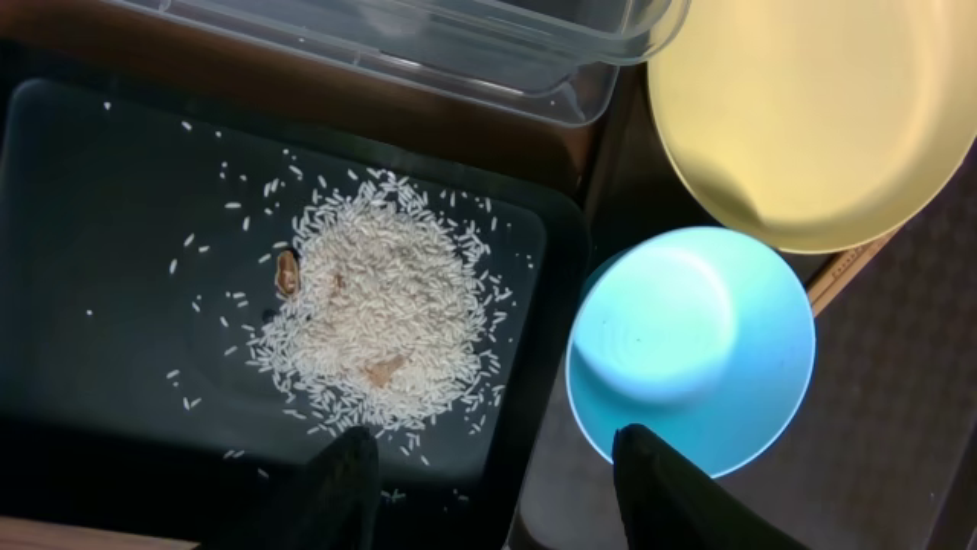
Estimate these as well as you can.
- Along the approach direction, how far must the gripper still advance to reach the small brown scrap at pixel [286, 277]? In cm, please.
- 14.3 cm
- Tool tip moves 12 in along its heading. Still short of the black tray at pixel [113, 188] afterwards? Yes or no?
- no
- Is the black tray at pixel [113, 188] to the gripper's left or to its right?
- left
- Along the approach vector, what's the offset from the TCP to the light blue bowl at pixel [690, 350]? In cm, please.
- 15.4 cm
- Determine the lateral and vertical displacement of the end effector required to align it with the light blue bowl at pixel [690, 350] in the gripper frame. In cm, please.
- right 10.9 cm / down 8.3 cm
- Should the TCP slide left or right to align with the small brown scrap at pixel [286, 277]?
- left
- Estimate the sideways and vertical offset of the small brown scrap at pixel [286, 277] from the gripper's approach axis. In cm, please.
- left 9.9 cm / down 3.3 cm
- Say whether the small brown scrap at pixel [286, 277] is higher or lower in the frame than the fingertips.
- higher
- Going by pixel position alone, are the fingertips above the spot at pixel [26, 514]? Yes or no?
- yes
